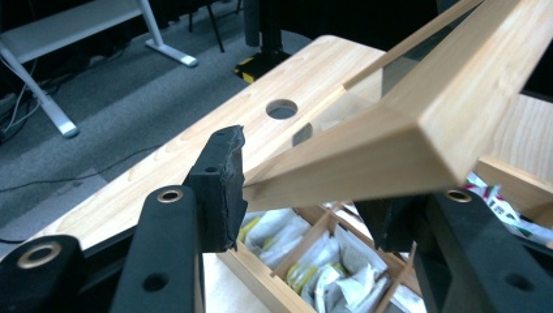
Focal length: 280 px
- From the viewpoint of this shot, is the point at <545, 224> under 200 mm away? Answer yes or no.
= No
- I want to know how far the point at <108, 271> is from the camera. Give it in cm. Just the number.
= 6.7
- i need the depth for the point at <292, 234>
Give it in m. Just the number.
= 0.251
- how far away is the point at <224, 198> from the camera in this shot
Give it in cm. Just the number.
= 8.6
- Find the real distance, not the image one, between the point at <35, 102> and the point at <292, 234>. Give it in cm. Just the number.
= 196.8
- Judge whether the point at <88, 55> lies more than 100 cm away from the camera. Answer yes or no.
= Yes
